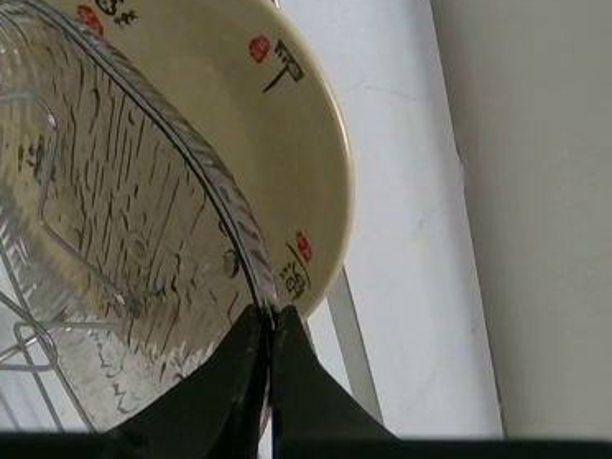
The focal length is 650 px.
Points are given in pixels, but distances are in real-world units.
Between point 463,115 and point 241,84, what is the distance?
0.357m

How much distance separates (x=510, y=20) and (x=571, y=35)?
4.5cm

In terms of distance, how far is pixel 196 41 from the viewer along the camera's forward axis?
0.684 ft

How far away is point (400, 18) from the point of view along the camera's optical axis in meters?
0.467

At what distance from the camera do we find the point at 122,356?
18.5 centimetres

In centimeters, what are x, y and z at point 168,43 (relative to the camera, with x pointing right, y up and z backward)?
(-4.5, 6.1, -21.2)

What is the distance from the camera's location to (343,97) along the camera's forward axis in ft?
1.395

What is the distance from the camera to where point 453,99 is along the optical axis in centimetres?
52.9

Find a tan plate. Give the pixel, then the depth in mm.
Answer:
[249,58], 204 mm

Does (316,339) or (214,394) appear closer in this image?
(214,394)

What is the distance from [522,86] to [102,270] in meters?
0.396

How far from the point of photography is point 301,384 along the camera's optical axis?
0.095 m

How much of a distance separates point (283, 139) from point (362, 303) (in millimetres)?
261

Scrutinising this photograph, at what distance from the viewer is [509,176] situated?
1.731 feet

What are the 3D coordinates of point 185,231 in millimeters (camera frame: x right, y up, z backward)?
(-30, 0, -157)

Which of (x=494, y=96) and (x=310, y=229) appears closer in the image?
(x=310, y=229)

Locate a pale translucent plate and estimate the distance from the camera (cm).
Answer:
[101,222], 17.5 cm

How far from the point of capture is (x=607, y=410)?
56.5 cm

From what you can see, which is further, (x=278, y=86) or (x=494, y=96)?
(x=494, y=96)
